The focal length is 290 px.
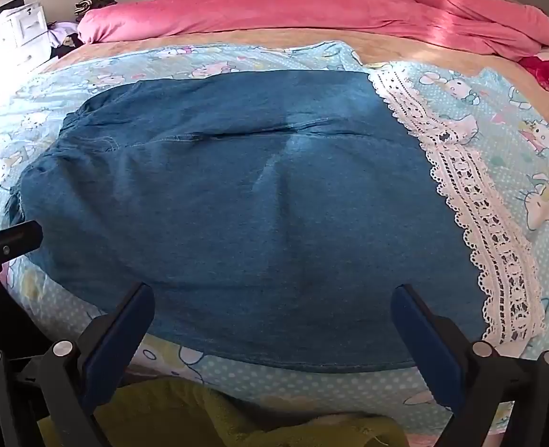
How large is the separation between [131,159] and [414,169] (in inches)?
10.30

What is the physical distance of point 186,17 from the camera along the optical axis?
65.8 cm

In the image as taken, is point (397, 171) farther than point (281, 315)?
Yes

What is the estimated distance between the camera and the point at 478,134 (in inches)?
11.14

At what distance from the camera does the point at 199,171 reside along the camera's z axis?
24.2cm

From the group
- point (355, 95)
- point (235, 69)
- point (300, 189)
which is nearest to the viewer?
point (300, 189)

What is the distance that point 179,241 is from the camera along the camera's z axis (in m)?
0.20

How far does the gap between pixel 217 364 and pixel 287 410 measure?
6.0 centimetres

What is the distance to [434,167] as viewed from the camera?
0.24 meters

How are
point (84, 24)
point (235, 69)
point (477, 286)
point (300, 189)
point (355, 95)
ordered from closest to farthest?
point (477, 286)
point (300, 189)
point (355, 95)
point (235, 69)
point (84, 24)

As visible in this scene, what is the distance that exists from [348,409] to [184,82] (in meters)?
0.41

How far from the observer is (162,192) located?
0.23 meters

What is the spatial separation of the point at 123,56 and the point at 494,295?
81.0 centimetres

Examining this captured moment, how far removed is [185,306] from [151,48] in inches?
27.69

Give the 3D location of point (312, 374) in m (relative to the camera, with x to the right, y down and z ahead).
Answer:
(0.022, 0.089, 0.156)

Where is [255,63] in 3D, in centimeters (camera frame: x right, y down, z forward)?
(-3.1, -26.8, 43.8)

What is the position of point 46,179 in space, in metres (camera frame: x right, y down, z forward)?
(-0.217, -0.038, 0.214)

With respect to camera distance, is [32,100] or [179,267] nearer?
[179,267]

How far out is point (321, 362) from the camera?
0.496 ft

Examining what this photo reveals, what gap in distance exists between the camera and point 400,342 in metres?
0.15

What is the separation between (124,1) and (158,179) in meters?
3.17

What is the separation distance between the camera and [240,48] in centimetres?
49.7
